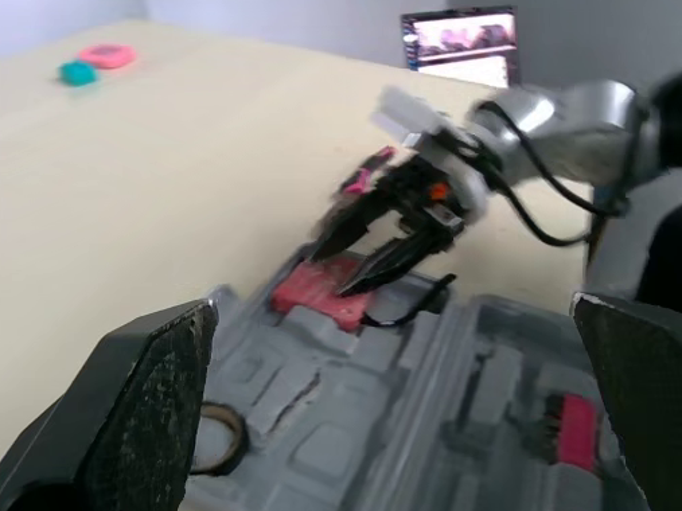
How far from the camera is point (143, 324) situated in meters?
0.08

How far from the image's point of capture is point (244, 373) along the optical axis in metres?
0.30

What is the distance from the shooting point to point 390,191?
34.2cm

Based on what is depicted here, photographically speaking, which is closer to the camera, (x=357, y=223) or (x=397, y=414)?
(x=397, y=414)

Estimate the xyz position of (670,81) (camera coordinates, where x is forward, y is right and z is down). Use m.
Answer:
(0.327, 0.208, -0.110)

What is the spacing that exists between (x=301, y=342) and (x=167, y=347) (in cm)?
24.8

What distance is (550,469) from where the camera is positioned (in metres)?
0.25

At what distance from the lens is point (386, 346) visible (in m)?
0.32

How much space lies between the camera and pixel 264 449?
267mm

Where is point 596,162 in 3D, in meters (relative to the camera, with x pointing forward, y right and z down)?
(0.335, 0.164, -0.060)

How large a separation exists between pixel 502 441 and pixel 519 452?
0.034 ft

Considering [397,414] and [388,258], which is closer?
[397,414]

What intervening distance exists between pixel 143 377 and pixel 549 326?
0.30 m

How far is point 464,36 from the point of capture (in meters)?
1.08

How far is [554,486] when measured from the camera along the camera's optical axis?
24.1 centimetres

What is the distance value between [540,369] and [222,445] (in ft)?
0.61

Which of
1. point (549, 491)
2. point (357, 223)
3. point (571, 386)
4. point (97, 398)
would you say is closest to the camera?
point (97, 398)

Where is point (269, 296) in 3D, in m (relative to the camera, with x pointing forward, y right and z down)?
(0.352, -0.047, 0.027)

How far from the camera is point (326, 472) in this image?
25.8 cm

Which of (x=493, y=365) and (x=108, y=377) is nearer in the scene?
(x=108, y=377)

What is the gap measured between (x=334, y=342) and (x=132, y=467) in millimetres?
262

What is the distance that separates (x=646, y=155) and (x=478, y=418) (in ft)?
0.64

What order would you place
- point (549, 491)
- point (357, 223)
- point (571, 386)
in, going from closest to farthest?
point (549, 491)
point (571, 386)
point (357, 223)
